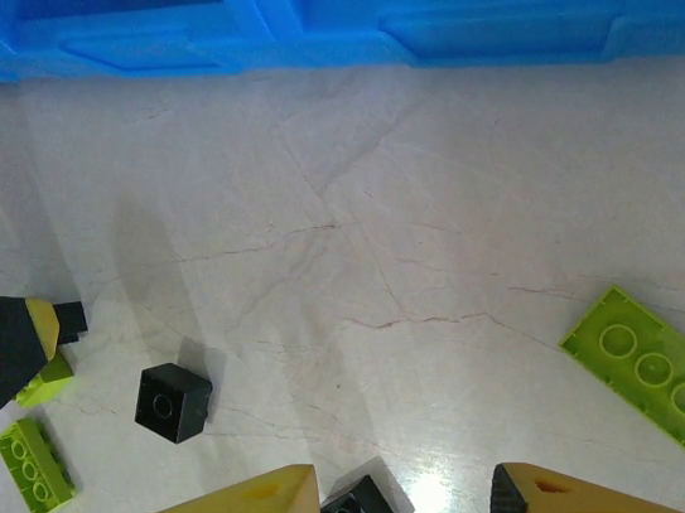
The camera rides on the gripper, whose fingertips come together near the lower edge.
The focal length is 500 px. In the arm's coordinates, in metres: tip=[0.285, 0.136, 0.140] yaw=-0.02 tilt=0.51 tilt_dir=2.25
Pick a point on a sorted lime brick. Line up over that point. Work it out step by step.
Sorted lime brick: pixel (649, 364)
Going straight down, the gripper lands at: (506, 363)
Error right in the picture ≈ 0.054 m
Error up in the picture ≈ 0.004 m
Picture right, in the arm's axes = (cos(yaw), sin(yaw)) = (cos(-0.02), sin(-0.02)) = (1.000, -0.020)
Picture up, in the arm's axes = (-sin(yaw), cos(yaw)) = (0.020, 1.000)
Move = error right × picture right + error up × picture up = 0.054 × (1.000, -0.020) + 0.004 × (0.020, 1.000) = (0.054, 0.003) m
Goal = tip + move = (0.285, 0.136) + (0.054, 0.003) = (0.339, 0.139) m
Distance to move = √(0.054² + 0.003²) = 0.054 m
Already lined up (within 0.02 m)? 0.054 ≥ 0.02, so no
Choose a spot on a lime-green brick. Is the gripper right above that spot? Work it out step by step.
Lime-green brick: pixel (54, 377)
Going straight down, the gripper lands at: (506, 363)
Error right in the picture ≈ -0.279 m
Error up in the picture ≈ -0.024 m
Picture right, in the arm's axes = (cos(yaw), sin(yaw)) = (cos(-0.02), sin(-0.02)) = (1.000, -0.020)
Picture up, in the arm's axes = (-sin(yaw), cos(yaw)) = (0.020, 1.000)
Move = error right × picture right + error up × picture up = -0.279 × (1.000, -0.020) + (-0.024) × (0.020, 1.000) = (-0.279, -0.018) m
Goal = tip + move = (0.285, 0.136) + (-0.279, -0.018) = (0.006, 0.118) m
Distance to move = √((-0.279)² + (-0.018)²) = 0.280 m
Lined up (within 0.02 m)? 0.280 ≥ 0.02, so no
